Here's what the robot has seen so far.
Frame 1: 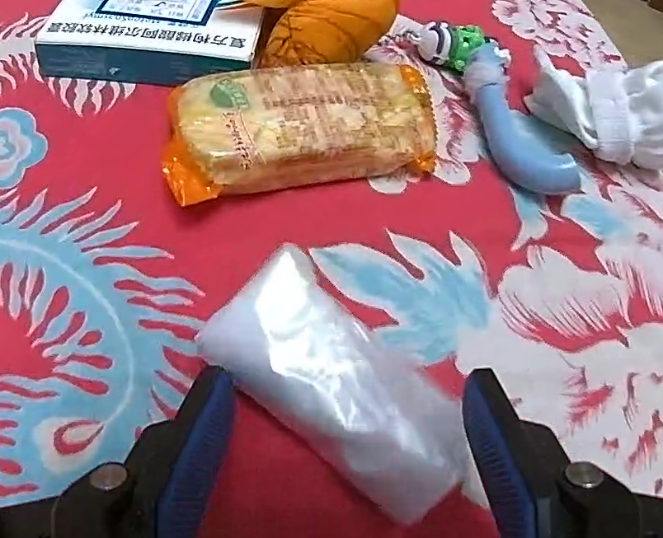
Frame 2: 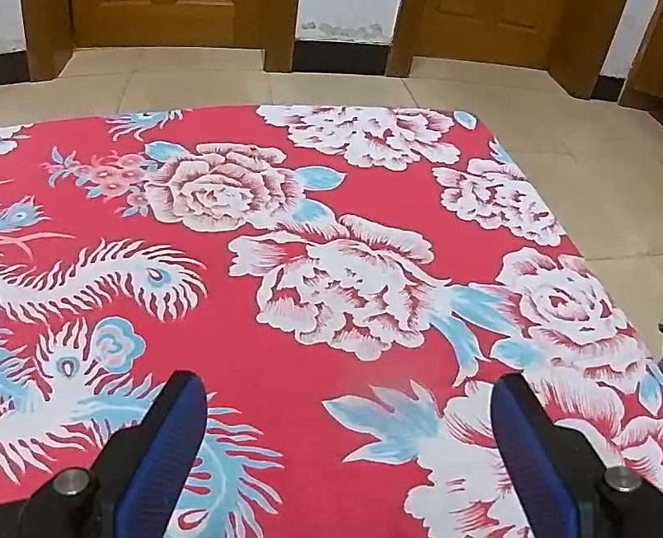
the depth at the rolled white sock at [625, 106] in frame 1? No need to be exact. 18 centimetres
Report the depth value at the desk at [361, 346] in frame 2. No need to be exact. 28 centimetres
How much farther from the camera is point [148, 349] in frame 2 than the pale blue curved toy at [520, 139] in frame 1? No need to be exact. 8 centimetres
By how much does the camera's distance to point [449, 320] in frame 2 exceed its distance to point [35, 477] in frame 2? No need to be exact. 10 centimetres
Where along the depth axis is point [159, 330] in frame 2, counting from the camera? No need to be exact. 27 centimetres
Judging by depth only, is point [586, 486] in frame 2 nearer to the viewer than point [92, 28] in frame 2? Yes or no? Yes
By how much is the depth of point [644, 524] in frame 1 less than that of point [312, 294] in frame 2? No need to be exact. 24 centimetres
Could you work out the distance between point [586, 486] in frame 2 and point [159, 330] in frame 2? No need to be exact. 25 centimetres
